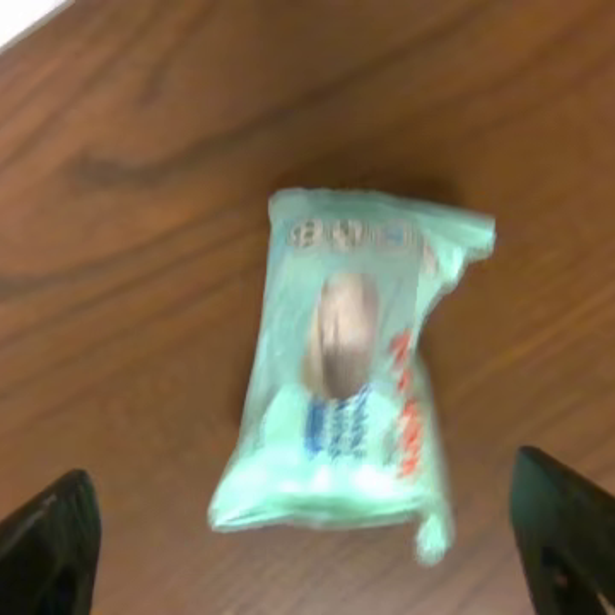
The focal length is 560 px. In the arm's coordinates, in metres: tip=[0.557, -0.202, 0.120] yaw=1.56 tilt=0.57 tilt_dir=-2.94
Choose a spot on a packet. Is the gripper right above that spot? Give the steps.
Packet: at (333, 467)
Spot straight below the gripper: (323, 450)
Gap right in the picture ~ 0.003 m
Gap up in the picture ~ -0.005 m
Picture right, in the arm's axes = (cos(yaw), sin(yaw)) = (cos(1.56), sin(1.56)) = (0.011, 1.000)
Picture up, in the arm's axes = (-sin(yaw), cos(yaw)) = (-1.000, 0.011)
Move = gap right * picture right + gap up * picture up = 0.003 * (0.011, 1.000) + (-0.005) * (-1.000, 0.011) = (0.005, 0.003) m
Goal = tip + move = (0.557, -0.202) + (0.005, 0.003) = (0.562, -0.199) m
Length of the move = sqrt(0.005**2 + 0.003**2) = 0.006 m
Lined up (within 0.02 m)? 0.006 < 0.02, so yes
